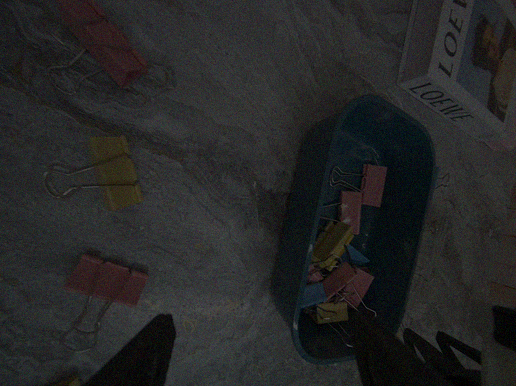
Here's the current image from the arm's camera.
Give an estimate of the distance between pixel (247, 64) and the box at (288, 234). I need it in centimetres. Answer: 16.2
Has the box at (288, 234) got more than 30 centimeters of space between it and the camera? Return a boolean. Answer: false
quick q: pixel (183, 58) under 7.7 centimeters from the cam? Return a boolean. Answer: false
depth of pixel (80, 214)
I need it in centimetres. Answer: 16.8
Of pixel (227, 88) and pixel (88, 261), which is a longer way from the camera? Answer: pixel (227, 88)
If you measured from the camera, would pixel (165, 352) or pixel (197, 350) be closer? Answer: pixel (165, 352)
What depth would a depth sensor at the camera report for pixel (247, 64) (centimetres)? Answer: 21.1
